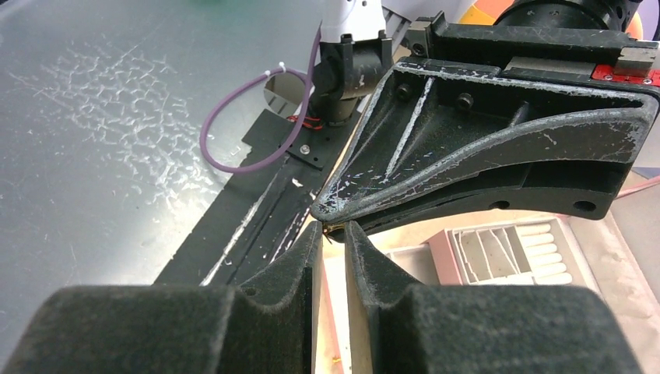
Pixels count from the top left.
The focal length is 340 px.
How far away does the spot at (605, 68) sit from the point where this was shot?
A. 18 centimeters
B. 39 centimeters
C. 26 centimeters
D. 12 centimeters
D
Judging from the image, how far is the spot at (64, 281) from the spot at (605, 68)?
A. 191 centimeters
B. 46 centimeters
C. 93 centimeters
B
Need depth of the spot at (294, 20) from the camera.
A. 88 centimeters
B. 58 centimeters
C. 134 centimeters
B
From where this photo was taken, how far away is the spot at (387, 146)?
A. 31 centimeters
B. 126 centimeters
C. 15 centimeters
D. 62 centimeters
C
Are the camera and the spot at (539, 276) separated by more than 20 centimeters?
A. No
B. Yes
B
How far is the spot at (356, 187) from where the picture was taken?
A. 15 centimeters
B. 7 centimeters
A
Assess if the spot at (64, 281) is at a larger distance from the camera than the spot at (613, 23).
A. No
B. Yes
B
